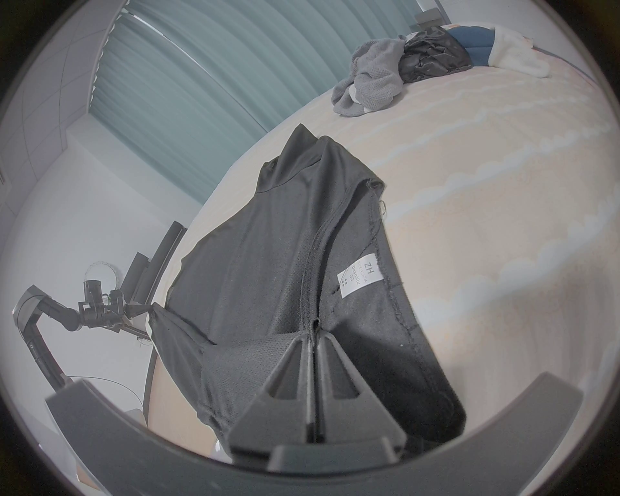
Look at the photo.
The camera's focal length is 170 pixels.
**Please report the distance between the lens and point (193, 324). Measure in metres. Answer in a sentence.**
The depth of point (193, 324) is 0.214 meters.

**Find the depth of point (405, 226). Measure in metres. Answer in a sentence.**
Judging by eye, point (405, 226) is 0.107 meters from the camera.

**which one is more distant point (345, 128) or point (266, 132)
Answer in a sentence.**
In terms of distance to the camera, between point (345, 128) and point (266, 132) the larger belongs to point (266, 132).

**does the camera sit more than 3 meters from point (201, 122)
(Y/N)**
N.

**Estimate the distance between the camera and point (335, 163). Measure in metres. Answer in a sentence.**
The camera is separated from point (335, 163) by 0.192 meters.

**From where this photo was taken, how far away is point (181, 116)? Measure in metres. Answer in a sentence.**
The z-distance from the camera to point (181, 116) is 1.206 meters.

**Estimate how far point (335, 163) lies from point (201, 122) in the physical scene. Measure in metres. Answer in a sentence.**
From point (201, 122) to point (335, 163) it is 2.028 meters.

